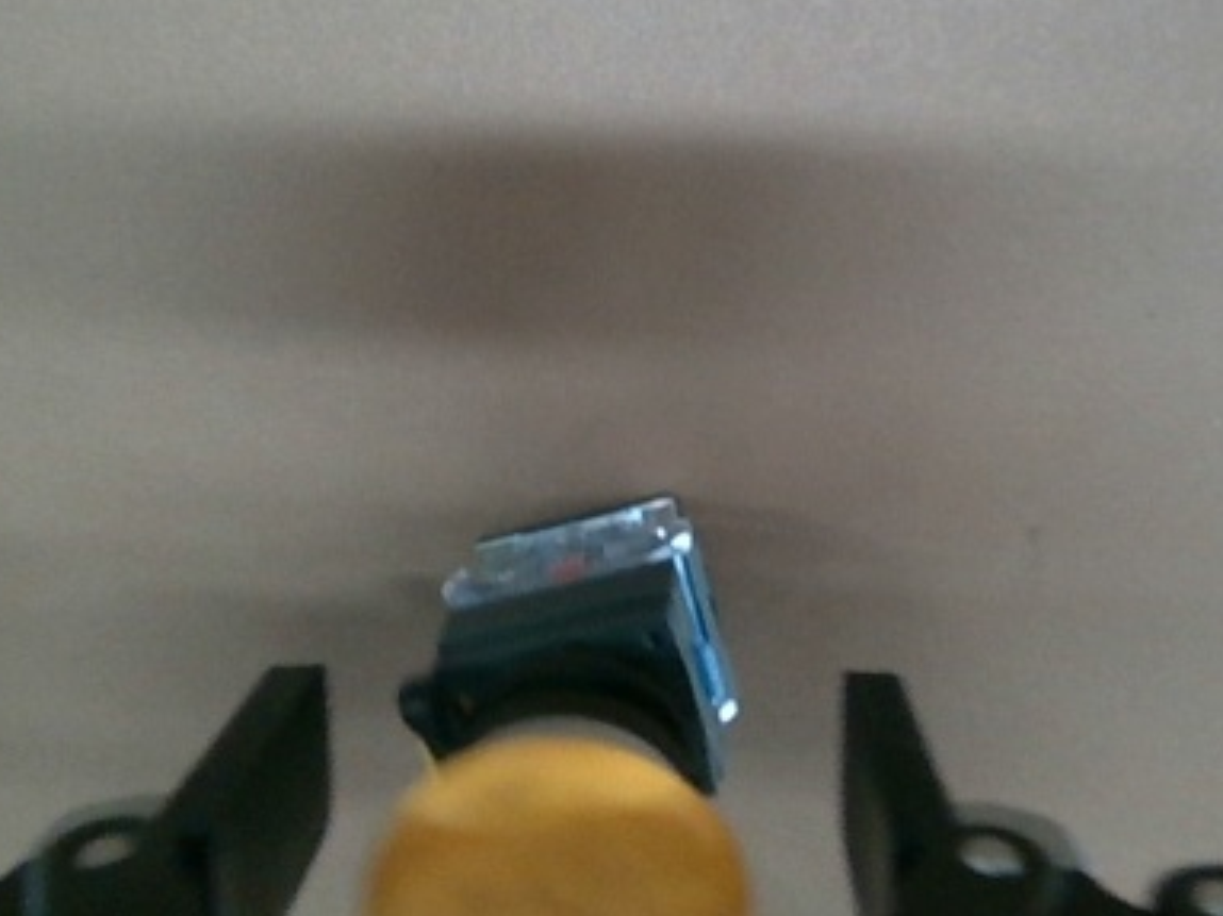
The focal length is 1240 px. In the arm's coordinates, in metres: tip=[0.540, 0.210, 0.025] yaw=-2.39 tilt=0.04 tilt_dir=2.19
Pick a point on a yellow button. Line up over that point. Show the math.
Yellow button: at (557, 885)
Going straight down, the gripper lands at: (594, 732)
Offset right in the picture ≈ 0.000 m
Offset up in the picture ≈ 0.010 m (measured parallel to the ground, though from here the point appears below the landing spot)
Picture right, in the arm's axes = (cos(yaw), sin(yaw)) = (cos(-2.39), sin(-2.39)) = (-0.731, -0.683)
Picture up, in the arm's axes = (-sin(yaw), cos(yaw)) = (0.683, -0.731)
Move = offset right · picture right + offset up · picture up = 0.000 · (-0.731, -0.683) + 0.010 · (0.683, -0.731) = (0.007, -0.007) m
Target = tip + move = (0.540, 0.210) + (0.007, -0.007) = (0.547, 0.203) m
Distance to move = √(0.007² + (-0.007)²) = 0.010 m
Lined up already (within 0.02 m)? 0.010 < 0.02, so yes
